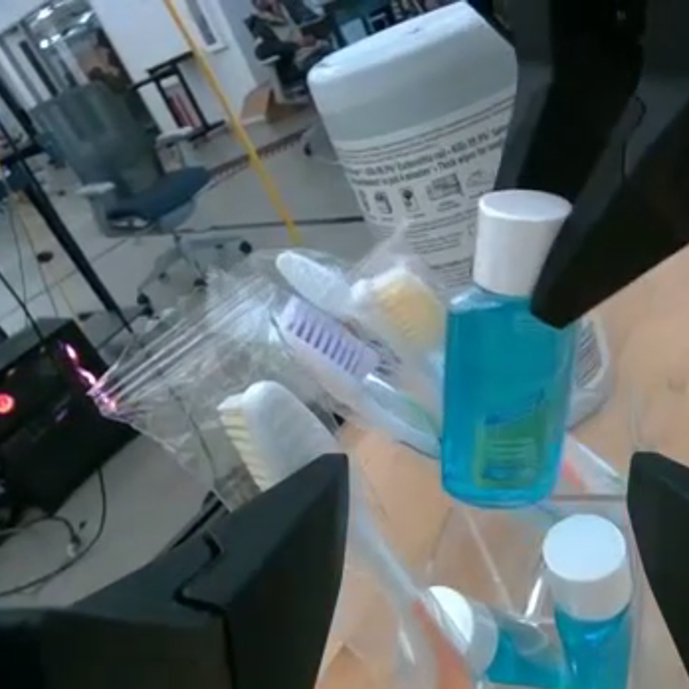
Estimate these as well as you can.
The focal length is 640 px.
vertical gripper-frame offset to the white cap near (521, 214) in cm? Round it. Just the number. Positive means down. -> -4
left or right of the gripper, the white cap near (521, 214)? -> right
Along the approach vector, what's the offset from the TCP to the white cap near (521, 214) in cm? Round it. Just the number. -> 5
